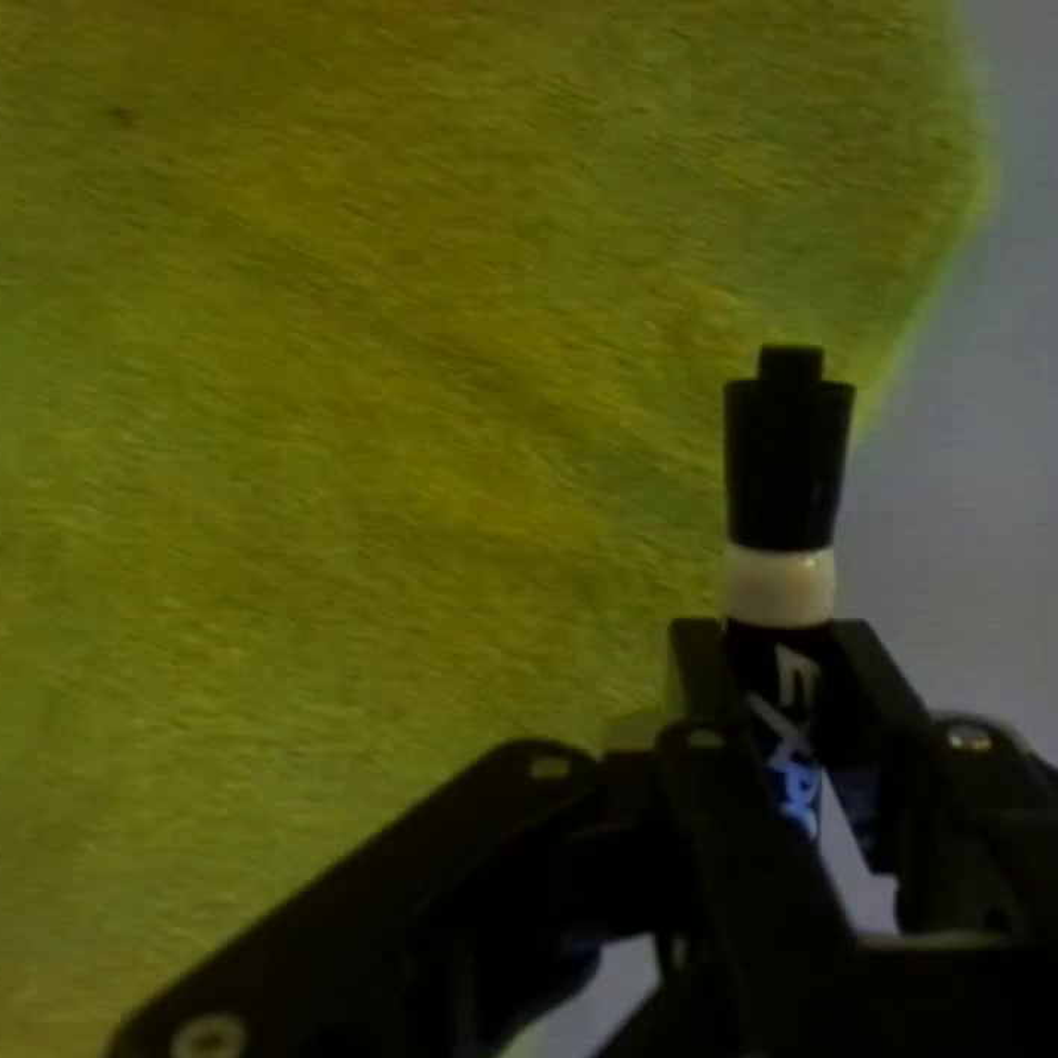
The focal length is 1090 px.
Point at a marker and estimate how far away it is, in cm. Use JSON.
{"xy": [786, 410], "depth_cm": 15.3}
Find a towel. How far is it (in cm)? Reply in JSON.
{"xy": [192, 321], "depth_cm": 22.8}
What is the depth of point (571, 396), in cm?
21.1
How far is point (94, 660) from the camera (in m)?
0.25
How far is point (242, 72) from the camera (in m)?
0.22
